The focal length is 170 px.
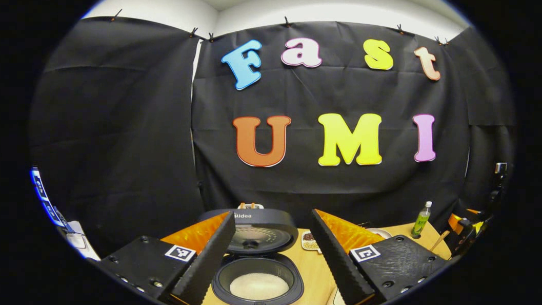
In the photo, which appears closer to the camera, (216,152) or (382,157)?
(382,157)

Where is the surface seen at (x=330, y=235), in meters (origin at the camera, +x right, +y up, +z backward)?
(0.041, -0.068, -0.097)

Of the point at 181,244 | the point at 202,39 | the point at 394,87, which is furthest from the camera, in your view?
the point at 202,39

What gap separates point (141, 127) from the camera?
0.600 meters

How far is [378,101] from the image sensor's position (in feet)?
2.163

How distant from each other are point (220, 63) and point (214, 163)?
2.249ft

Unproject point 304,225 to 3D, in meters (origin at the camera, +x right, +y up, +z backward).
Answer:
(0.180, -0.467, -0.821)

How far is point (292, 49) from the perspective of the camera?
0.726 m

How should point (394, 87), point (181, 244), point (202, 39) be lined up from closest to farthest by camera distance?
1. point (181, 244)
2. point (394, 87)
3. point (202, 39)

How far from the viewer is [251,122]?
2.794ft

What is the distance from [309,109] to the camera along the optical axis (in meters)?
0.771

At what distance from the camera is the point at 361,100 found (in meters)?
0.688

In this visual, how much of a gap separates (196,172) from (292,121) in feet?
2.142

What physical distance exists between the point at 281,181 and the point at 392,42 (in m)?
1.144

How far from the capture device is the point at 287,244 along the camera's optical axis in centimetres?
34.5

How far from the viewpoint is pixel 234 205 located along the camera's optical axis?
36.74 inches

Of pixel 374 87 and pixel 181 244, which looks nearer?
pixel 181 244

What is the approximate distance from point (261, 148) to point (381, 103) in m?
0.689

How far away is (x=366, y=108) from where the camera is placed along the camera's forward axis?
686 mm

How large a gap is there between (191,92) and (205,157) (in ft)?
1.503

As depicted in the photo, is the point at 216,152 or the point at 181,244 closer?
the point at 181,244

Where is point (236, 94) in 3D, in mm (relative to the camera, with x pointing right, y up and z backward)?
(-198, 365, -847)

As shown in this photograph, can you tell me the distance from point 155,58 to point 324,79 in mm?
920
